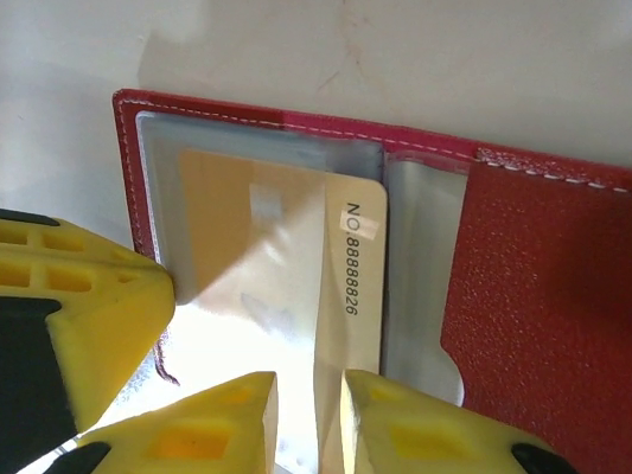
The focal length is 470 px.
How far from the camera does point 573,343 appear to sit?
79mm

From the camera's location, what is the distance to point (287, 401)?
12.8cm

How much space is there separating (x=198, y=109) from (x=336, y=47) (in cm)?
4.0

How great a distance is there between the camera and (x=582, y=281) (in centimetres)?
7.4

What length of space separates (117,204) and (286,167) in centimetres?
8.3

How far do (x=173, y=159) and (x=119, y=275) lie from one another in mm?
33

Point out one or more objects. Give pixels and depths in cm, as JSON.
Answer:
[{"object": "card holder", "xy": [567, 300], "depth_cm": 7.7}]

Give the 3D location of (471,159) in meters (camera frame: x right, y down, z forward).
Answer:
(0.027, -0.013, 0.080)

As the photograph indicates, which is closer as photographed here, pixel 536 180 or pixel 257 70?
pixel 536 180

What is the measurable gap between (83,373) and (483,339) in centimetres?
8.5

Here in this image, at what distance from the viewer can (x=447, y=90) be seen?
8.1cm

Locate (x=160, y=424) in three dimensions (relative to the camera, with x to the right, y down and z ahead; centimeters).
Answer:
(-2.3, 2.8, 6.9)

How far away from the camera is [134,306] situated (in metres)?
0.114

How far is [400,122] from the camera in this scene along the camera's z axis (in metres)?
0.088

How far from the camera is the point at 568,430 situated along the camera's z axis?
8.5cm

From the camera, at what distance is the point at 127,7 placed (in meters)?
0.118

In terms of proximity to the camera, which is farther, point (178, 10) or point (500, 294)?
point (178, 10)

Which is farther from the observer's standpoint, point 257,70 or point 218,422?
point 257,70
